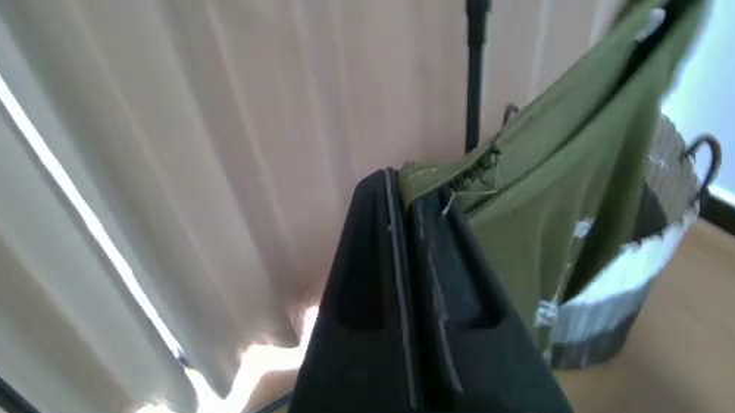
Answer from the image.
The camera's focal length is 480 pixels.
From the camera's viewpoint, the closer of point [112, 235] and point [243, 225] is point [112, 235].
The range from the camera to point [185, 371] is 99 centimeters.
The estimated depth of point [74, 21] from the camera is 58 centimeters.
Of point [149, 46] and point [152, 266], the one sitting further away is point [152, 266].
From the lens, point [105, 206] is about 69 centimeters away.
